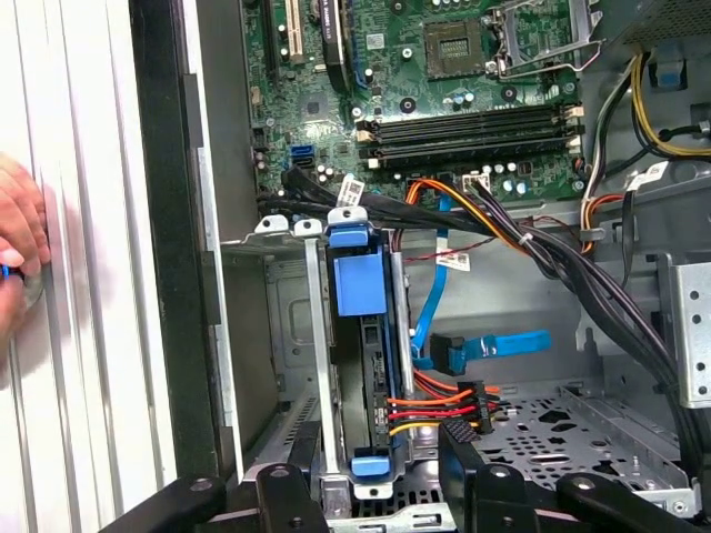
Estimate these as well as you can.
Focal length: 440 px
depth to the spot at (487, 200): 28.3 cm.
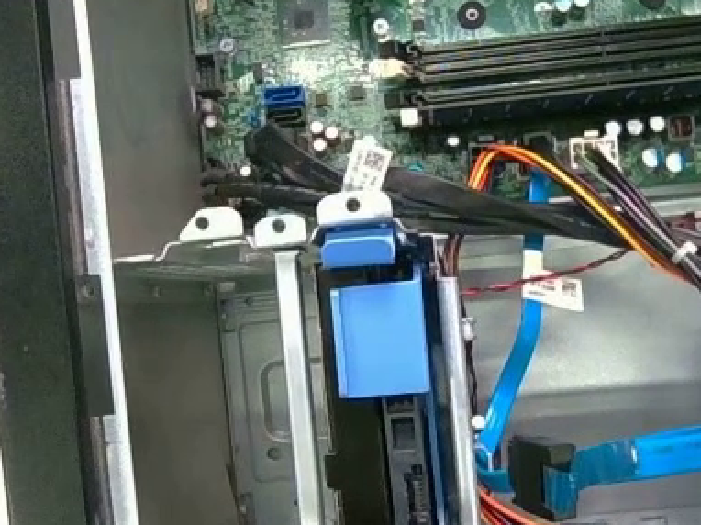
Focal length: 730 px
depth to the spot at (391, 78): 29.8 cm.
